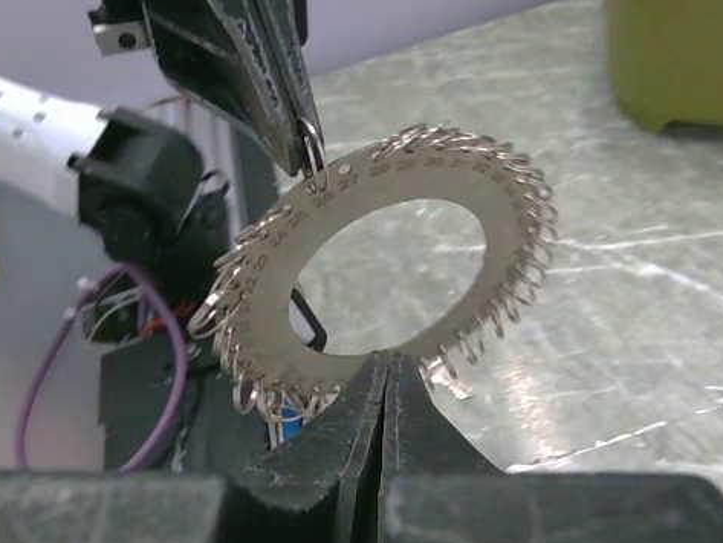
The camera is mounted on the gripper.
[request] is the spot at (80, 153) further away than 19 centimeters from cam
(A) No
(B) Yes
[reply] (B)
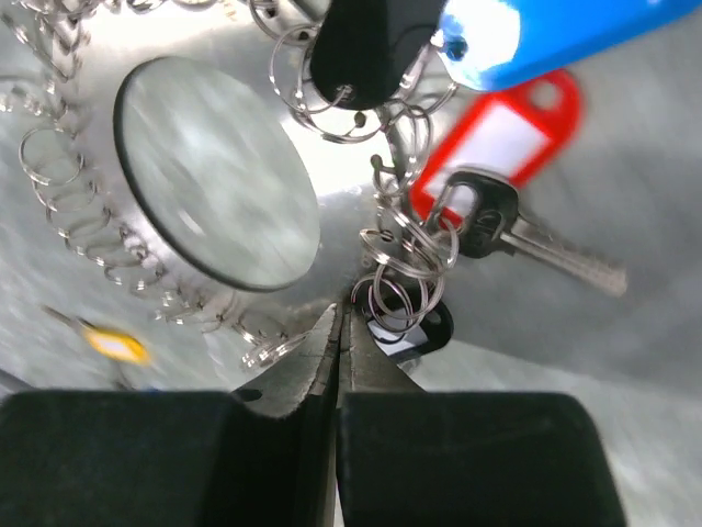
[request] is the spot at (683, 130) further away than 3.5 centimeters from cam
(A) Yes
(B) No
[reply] (A)
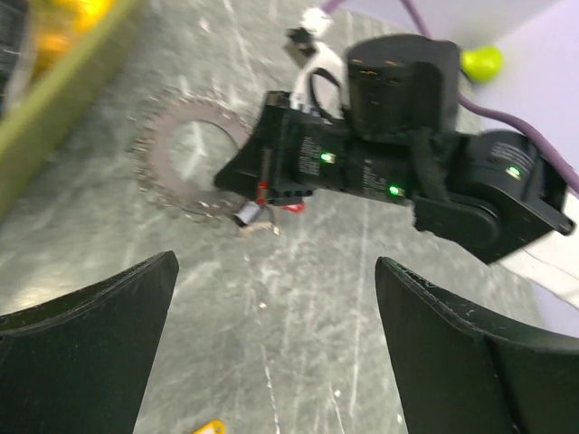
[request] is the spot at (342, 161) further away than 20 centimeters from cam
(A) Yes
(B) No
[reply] (A)
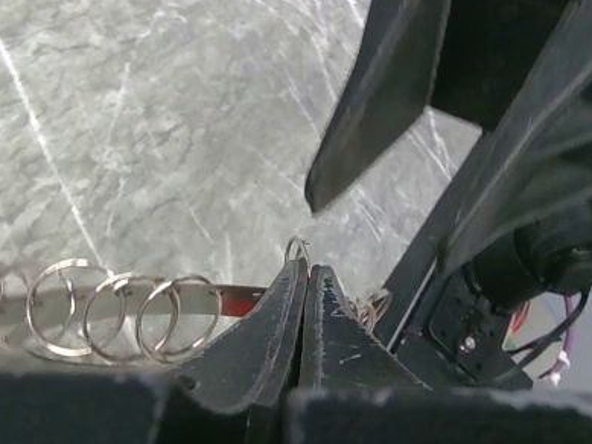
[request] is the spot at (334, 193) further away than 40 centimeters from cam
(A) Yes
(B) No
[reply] (B)
